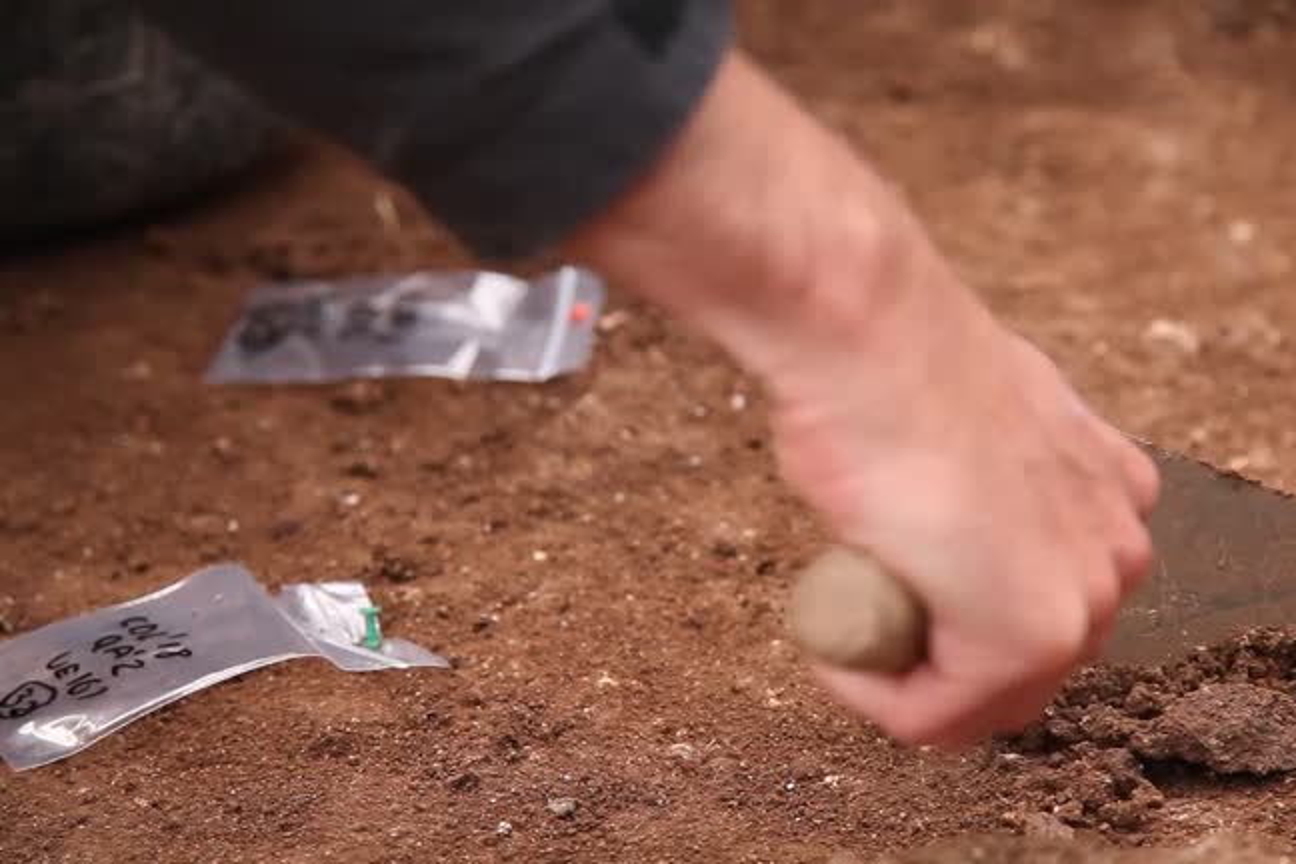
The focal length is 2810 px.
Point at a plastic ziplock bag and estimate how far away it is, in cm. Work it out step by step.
Location: (415, 327)
Opposite edges: (219, 351), (599, 311)
Span in pixels = sqrt((599 - 219)**2 + (351 - 311)**2) = 382 px
Actual span ~ 13.5 cm
Depth = focal length * actual span / span in pixels = 2810 * 13.5 / 382 = 99.3 cm
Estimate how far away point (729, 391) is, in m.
0.951
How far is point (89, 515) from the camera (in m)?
0.892
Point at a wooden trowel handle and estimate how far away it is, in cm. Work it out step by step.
Location: (857, 615)
Opposite edges: (801, 579), (923, 657)
Span in pixels = sqrt((923 - 801)**2 + (657 - 579)**2) = 145 px
Actual span ~ 3.0 cm
Depth = focal length * actual span / span in pixels = 2810 * 3.0 / 145 = 58.1 cm
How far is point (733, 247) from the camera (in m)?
0.548
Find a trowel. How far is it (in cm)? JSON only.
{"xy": [1187, 583], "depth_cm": 77.6}
